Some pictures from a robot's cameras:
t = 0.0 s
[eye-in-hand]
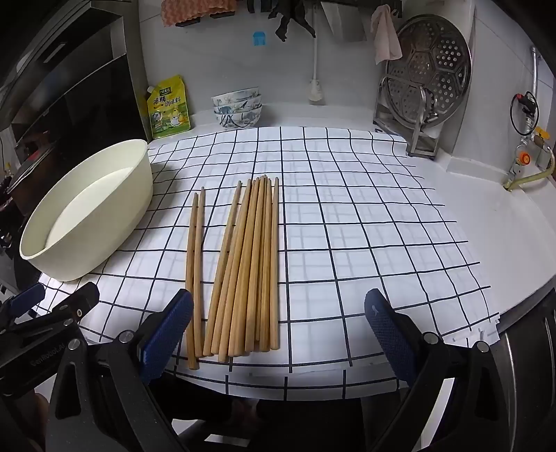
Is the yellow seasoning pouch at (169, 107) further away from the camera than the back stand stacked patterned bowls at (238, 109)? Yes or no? Yes
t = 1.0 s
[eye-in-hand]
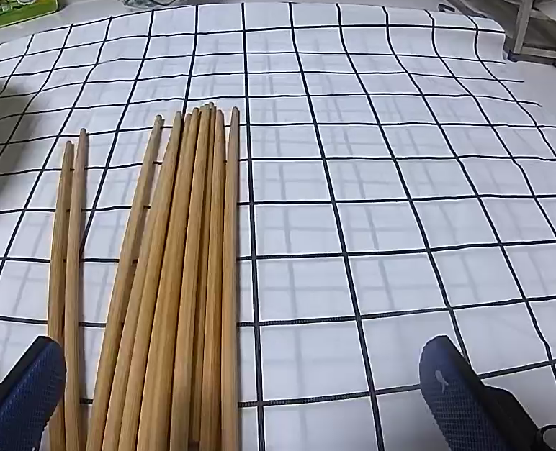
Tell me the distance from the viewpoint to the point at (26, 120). Roughly 315 millimetres.
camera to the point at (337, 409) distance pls Depth: 171 millimetres.
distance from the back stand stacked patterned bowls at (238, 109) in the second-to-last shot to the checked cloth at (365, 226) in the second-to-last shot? About 365 millimetres, straight-line.
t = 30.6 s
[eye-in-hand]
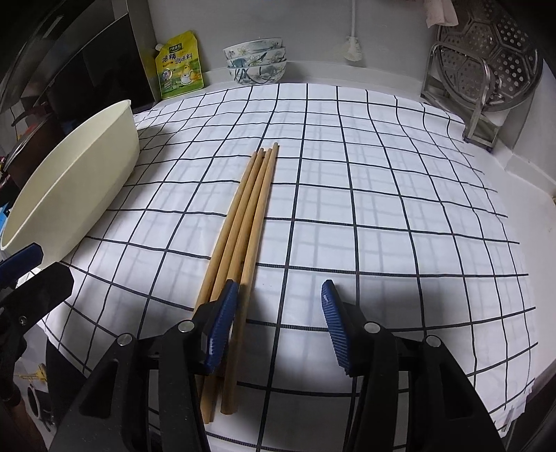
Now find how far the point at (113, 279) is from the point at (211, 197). The distance is about 115 millimetres.
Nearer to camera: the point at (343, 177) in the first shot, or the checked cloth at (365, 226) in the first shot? That would be the checked cloth at (365, 226) in the first shot.
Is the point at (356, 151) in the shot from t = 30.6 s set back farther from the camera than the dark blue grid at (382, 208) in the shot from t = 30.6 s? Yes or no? Yes
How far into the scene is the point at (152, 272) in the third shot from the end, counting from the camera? Depth: 206 millimetres.
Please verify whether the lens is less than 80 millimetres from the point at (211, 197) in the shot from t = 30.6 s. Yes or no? No
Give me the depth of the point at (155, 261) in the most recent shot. I'd estimate 147 millimetres.
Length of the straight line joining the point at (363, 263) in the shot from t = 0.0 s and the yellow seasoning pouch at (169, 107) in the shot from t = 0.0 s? Close to 626 millimetres.
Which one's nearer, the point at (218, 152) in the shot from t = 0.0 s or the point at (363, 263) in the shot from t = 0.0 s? That would be the point at (363, 263) in the shot from t = 0.0 s.
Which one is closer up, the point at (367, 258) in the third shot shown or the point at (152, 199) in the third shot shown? The point at (367, 258) in the third shot shown is in front.
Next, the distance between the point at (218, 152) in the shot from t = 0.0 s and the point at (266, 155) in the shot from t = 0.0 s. About 102 millimetres, straight-line.
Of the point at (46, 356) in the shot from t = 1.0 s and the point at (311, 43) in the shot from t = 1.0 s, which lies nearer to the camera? The nearer one is the point at (46, 356) in the shot from t = 1.0 s.
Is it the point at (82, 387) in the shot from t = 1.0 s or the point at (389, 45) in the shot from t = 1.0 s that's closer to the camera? Going with the point at (82, 387) in the shot from t = 1.0 s.
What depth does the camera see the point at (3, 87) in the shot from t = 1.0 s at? Roughly 357 millimetres from the viewpoint.
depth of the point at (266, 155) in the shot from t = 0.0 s About 369 millimetres from the camera.
